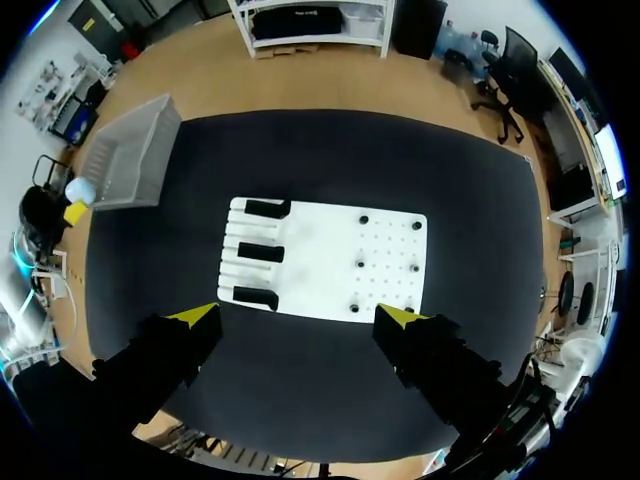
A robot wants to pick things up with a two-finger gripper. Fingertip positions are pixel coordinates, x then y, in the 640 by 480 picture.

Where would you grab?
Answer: [[262, 268], [266, 238]]

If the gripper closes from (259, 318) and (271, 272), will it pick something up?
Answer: Yes

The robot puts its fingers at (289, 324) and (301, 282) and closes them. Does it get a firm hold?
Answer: No

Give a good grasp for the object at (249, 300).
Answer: [[258, 309], [261, 280]]

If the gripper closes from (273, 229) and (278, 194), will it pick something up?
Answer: Yes

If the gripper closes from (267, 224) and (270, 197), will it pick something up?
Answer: Yes

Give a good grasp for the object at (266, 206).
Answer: [[268, 225], [273, 197]]

